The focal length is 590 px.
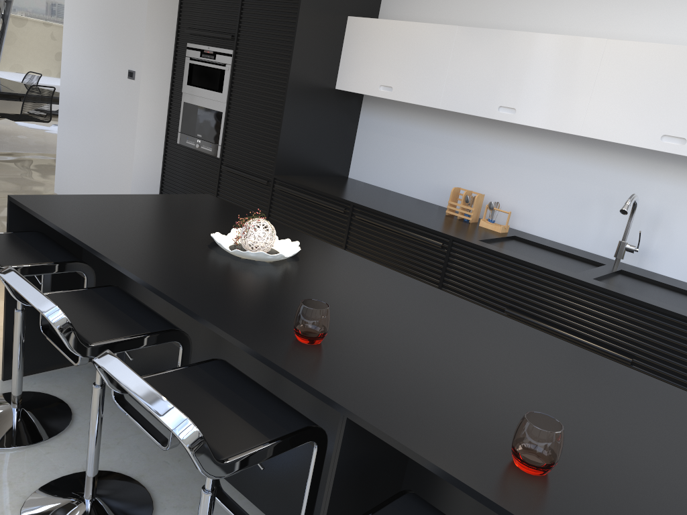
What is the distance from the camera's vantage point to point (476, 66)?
367 cm

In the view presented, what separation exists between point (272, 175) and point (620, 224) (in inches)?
90.7

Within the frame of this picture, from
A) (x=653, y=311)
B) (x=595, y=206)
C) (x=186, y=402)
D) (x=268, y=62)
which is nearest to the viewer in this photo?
(x=186, y=402)

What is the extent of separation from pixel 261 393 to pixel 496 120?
3.02 m

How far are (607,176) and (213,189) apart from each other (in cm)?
288

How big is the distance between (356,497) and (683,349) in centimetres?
189

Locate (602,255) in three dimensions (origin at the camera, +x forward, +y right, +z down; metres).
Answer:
(3.60, 1.57, -0.01)

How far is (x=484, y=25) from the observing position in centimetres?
398

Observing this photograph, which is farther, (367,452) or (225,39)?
(225,39)

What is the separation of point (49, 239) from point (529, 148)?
286 cm

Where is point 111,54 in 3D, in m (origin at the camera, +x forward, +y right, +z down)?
(5.07, -1.98, -1.73)

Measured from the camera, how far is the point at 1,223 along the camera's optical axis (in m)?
4.79

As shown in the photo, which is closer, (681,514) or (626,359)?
(681,514)

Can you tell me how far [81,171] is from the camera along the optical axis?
5614 millimetres

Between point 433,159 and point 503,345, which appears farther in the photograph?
point 433,159

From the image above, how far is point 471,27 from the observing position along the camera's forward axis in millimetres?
3672

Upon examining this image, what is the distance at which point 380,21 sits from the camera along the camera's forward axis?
4.11 meters

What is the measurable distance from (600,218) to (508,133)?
82 cm

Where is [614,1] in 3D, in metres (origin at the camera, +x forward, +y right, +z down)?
(3.44, 1.57, -1.48)

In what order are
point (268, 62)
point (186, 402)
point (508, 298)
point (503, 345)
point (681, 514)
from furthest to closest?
point (268, 62) → point (508, 298) → point (503, 345) → point (186, 402) → point (681, 514)

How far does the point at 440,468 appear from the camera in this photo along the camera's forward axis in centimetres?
116

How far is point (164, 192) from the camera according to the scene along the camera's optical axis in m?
5.20

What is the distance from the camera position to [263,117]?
4.29 metres
